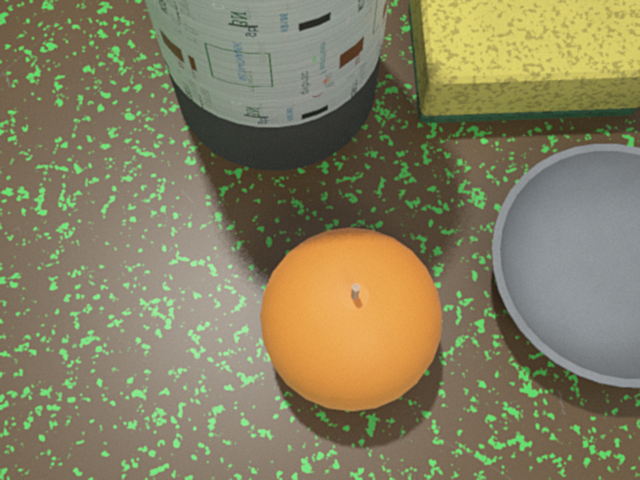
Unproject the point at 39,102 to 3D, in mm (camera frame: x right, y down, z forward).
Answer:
(-121, -60, 357)

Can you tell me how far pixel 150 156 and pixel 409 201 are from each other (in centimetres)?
11.1

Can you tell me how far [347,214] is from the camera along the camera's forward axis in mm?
341

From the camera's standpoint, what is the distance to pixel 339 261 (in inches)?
10.77

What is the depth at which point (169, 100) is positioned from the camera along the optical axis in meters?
0.358

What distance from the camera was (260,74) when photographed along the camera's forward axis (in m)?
0.274

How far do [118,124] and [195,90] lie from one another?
0.220 ft

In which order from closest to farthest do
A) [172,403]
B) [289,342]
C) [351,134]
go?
[289,342]
[172,403]
[351,134]

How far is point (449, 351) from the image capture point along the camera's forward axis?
322 mm

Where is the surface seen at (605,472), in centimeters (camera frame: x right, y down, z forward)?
(10.6, 8.7, 30.7)

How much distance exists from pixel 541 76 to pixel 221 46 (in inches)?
5.25

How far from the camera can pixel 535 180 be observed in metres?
0.323

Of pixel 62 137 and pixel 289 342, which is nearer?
pixel 289 342

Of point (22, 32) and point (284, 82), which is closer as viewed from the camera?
point (284, 82)

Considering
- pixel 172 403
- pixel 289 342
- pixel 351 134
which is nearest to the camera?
pixel 289 342

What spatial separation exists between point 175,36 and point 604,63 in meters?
0.168

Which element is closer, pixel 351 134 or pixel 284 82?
pixel 284 82

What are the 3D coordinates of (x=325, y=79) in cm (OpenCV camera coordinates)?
(0.2, -5.6, 28.7)

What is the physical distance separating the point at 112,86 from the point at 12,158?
0.052m

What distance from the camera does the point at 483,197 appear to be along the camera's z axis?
34.4cm

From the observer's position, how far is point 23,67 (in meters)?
0.363

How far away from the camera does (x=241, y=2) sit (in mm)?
237

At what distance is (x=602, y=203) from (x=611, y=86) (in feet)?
0.154
